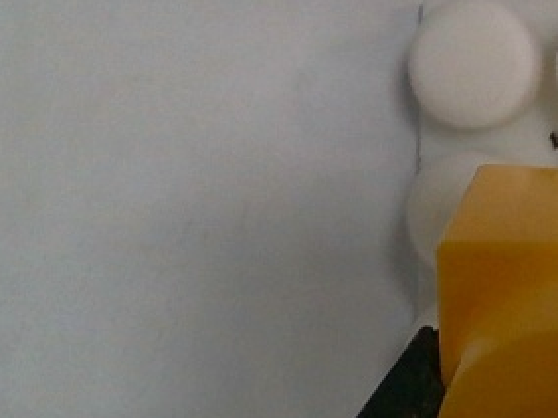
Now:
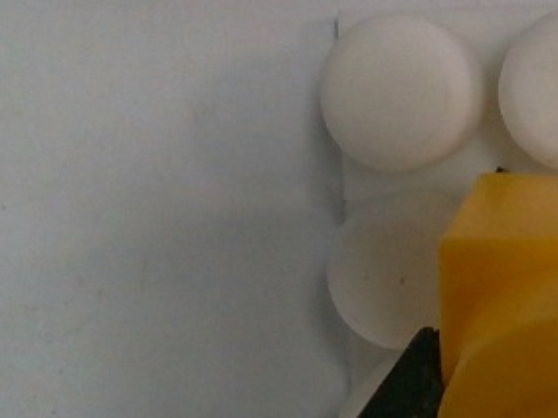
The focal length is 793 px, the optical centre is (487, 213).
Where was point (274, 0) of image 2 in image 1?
out of view
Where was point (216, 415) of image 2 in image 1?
[300, 342]
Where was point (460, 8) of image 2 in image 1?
out of view
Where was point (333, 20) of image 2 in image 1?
[418, 6]
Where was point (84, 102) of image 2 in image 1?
[203, 70]
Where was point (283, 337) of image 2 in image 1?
[361, 276]
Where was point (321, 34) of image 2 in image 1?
[406, 17]
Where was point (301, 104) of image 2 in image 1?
[387, 75]
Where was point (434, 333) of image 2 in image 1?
on the gripper
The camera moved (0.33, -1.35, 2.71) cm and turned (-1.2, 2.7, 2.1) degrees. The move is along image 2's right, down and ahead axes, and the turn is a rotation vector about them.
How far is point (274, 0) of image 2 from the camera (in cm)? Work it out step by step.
In image 1: out of view, so can't triangulate
Depth by eye ≈ 15.4 cm
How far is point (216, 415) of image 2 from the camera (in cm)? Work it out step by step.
In image 1: (300, 342)
Lens distortion: small
With the camera's turn undone = (300, 342) rotated by (1.2, -2.7, -2.1) degrees = (265, 334)
Shift in y = 334 − 415 = -81 px
Pixels from centre = 334 − 213 = 121 px
Depth = (focal length × move down − pixels from centre × move ahead) ÷ shift = (793 × (-1.35) − 121 × 2.71) ÷ (-81) = (-1070.55 − 327.91) ÷ (-81) = -1398.46 ÷ (-81) = 17.3 cm
